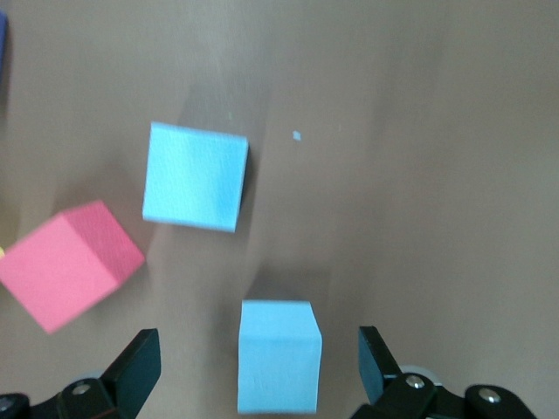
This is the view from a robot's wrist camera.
[request] Seen from the camera, in which direction would pushing the red block at pixel (79, 257) sideways never bring it nearer to the blue block at pixel (280, 340): left or right?
[reply] Left
[request] To line up the gripper with the red block at pixel (79, 257), which way, left or right, should the red block at pixel (79, 257) be moved in the camera's view?
[reply] Right
